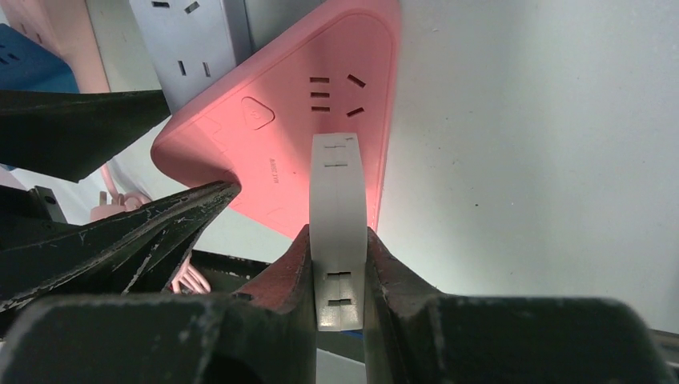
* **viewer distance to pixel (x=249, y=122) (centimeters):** 14.8
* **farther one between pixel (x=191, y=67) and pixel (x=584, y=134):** pixel (x=191, y=67)
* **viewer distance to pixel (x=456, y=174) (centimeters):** 17.6
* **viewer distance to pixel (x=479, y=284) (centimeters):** 22.3
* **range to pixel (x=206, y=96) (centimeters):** 15.4
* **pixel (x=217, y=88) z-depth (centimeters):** 15.0
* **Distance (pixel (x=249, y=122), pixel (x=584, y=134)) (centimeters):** 13.8
